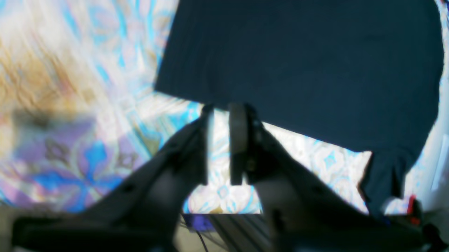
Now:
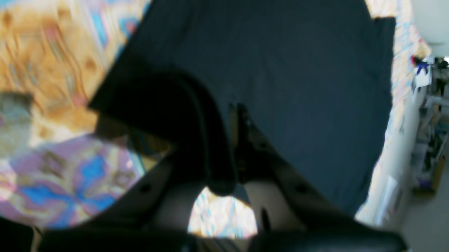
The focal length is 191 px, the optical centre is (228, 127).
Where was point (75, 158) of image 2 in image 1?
[75, 143]
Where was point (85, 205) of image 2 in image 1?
[96, 187]
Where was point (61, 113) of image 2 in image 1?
[52, 100]
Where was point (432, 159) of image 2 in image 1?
out of view
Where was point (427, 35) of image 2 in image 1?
out of view
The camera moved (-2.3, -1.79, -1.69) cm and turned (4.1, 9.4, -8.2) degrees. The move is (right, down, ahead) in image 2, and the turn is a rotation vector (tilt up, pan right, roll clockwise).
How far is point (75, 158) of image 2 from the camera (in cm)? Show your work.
Match in image 1: (75, 143)
Lens distortion: small
Corrected for the turn = (75, 143) rotated by (-4.1, -9.4, 8.2) degrees = (12, 132)
Disparity in x = 12 - 75 = -63 px
Pixels from centre = 12 - 228 = -216 px
Depth = (focal length * move right - pixels from centre * move ahead) / disparity = (191 * (-2.3) - (-216) * (-1.69)) / (-63) = (-439.3 - 365.04) / (-63) = -804.34 / (-63) = 12.8 cm
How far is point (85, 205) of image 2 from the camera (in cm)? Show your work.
Match in image 1: (96, 187)
Lens distortion: small
Corrected for the turn = (96, 187) rotated by (-4.1, -9.4, 8.2) degrees = (29, 187)
Disparity in x = 29 - 85 = -56 px
Pixels from centre = 29 - 228 = -199 px
Depth = (focal length * move right - pixels from centre * move ahead) / disparity = (191 * (-2.3) - (-199) * (-1.69)) / (-56) = (-439.3 - 336.31) / (-56) = -775.61 / (-56) = 13.9 cm
